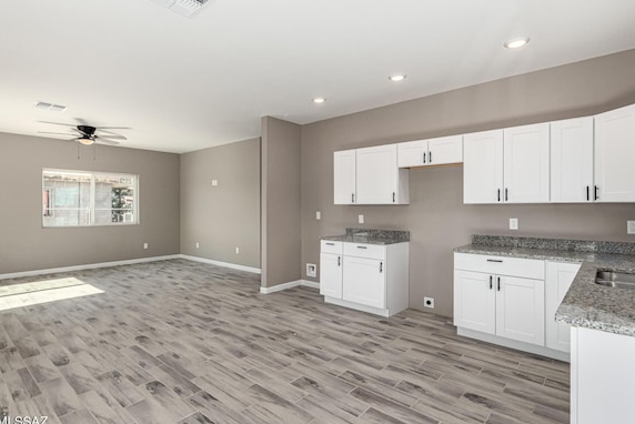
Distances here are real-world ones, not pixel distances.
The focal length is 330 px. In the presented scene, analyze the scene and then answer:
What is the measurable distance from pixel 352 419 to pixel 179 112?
4584mm

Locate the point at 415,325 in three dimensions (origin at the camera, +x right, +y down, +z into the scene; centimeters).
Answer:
(110, 127, 381)

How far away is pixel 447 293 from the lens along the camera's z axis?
161 inches

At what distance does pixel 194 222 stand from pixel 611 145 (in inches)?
306

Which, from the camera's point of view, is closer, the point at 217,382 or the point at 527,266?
the point at 217,382

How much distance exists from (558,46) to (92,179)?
8.32 metres

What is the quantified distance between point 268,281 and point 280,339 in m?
1.77

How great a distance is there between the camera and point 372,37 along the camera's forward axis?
279cm

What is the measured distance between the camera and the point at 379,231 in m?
4.75

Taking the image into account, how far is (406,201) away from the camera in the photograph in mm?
4392

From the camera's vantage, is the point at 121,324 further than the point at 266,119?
No

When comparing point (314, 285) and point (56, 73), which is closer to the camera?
point (56, 73)

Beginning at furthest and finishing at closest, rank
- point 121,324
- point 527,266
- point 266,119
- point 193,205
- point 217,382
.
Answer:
point 193,205 → point 266,119 → point 121,324 → point 527,266 → point 217,382

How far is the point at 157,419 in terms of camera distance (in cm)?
212

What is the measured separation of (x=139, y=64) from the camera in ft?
10.6

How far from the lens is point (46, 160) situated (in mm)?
6499

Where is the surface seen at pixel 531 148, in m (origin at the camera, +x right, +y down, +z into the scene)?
(2.02, -0.61, 3.23)

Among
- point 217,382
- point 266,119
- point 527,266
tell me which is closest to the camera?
point 217,382

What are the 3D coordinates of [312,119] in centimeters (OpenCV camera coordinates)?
(-9, -151, 539)

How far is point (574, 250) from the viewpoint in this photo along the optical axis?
326 centimetres

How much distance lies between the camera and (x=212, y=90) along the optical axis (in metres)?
4.02

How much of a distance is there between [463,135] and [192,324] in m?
3.67

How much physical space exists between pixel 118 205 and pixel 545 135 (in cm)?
822
